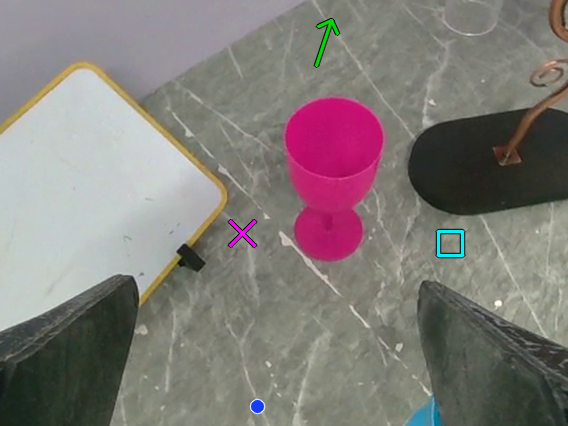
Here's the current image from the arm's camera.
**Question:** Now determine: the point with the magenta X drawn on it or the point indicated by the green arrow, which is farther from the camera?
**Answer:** The point indicated by the green arrow.

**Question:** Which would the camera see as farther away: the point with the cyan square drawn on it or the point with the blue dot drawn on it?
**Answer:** The point with the cyan square drawn on it.

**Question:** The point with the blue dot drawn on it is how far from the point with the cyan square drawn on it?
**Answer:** 0.263 m.

